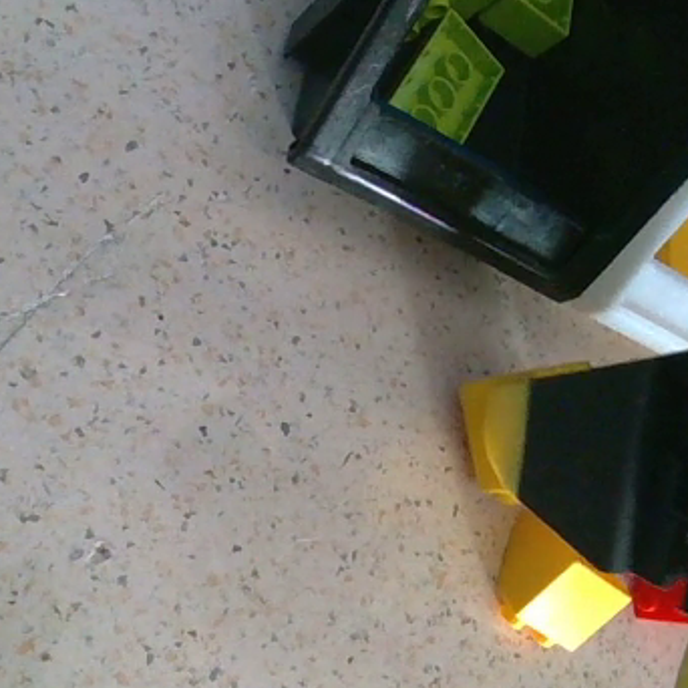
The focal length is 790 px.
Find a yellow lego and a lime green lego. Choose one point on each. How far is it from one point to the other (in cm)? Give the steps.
Yellow lego: pixel (554, 596), depth ≈ 25.9 cm
Lime green lego: pixel (447, 87), depth ≈ 28.6 cm
Gap across the image ≈ 18.2 cm
Depth gap = 28.6 − 25.9 = 2.7 cm
Straight-line distance = √(gap across the image² + depth gap²) = √(18.2² + 2.7²) = 18.4 cm
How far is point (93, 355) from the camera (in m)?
0.217
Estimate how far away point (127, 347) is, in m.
0.222
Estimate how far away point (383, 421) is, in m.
0.264
